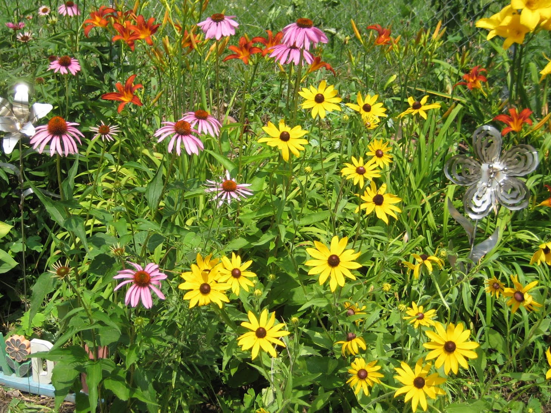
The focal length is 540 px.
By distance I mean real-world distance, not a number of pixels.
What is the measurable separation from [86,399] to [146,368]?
0.72 ft

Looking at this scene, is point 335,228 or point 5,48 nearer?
point 335,228

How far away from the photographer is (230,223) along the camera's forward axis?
6.29 ft

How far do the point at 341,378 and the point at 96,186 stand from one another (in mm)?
1030

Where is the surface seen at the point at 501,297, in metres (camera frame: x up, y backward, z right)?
(-0.29, -1.78, 0.73)

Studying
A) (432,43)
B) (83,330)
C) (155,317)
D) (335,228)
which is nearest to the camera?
(83,330)

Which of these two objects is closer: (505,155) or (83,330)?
(83,330)

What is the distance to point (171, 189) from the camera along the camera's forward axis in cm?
173

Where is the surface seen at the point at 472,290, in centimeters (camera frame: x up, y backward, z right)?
(-35, -230, 83)

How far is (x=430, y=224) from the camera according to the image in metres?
2.39

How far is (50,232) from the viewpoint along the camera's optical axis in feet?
6.77

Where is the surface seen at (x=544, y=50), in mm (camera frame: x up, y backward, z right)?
(1030, -3621, 1770)

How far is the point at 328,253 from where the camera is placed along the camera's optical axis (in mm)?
1526

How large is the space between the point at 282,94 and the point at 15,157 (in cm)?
184

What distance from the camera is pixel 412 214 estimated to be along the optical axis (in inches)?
94.4

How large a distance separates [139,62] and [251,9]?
1.85m

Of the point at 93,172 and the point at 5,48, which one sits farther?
the point at 5,48

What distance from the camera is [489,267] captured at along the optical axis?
2.21 m

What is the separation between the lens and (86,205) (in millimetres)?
2394

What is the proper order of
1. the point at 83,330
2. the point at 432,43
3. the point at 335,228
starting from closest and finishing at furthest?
the point at 83,330 < the point at 335,228 < the point at 432,43

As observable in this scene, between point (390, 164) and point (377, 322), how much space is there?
111 cm

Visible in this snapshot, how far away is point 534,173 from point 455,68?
0.99 m

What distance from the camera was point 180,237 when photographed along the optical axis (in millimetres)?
1728
